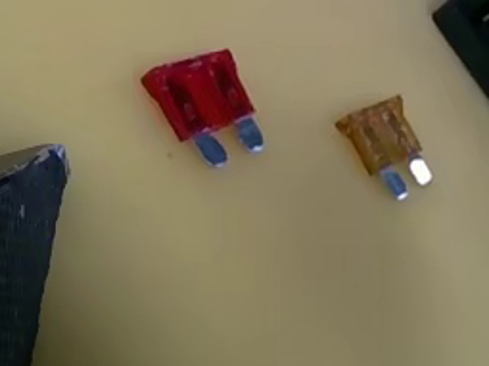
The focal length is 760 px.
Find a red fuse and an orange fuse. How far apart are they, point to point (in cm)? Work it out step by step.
Red fuse: pixel (204, 96), depth ≈ 12.5 cm
Orange fuse: pixel (386, 140), depth ≈ 14.7 cm
Offset in the image plane ≈ 3.5 cm
Depth offset = 14.7 - 12.5 = 2.2 cm
Total distance = √(offset in the image plane² + depth offset²) = √(3.5² + 2.2²) = 4.1 cm
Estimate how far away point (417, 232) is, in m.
0.14
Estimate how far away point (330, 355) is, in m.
0.11
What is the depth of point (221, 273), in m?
0.11
